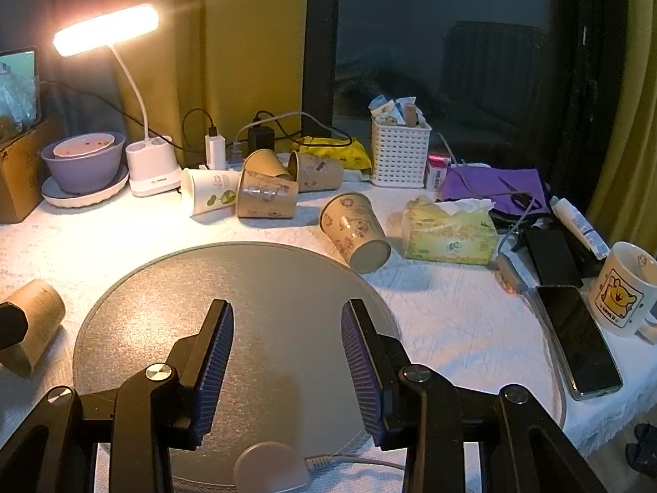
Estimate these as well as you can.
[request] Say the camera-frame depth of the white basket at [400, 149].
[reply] 0.574 m
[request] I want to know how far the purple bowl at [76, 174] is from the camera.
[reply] 0.496 m
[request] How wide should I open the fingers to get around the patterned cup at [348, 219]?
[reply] 0.058 m
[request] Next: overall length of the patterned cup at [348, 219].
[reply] 0.100 m
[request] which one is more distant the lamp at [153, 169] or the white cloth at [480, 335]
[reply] The lamp
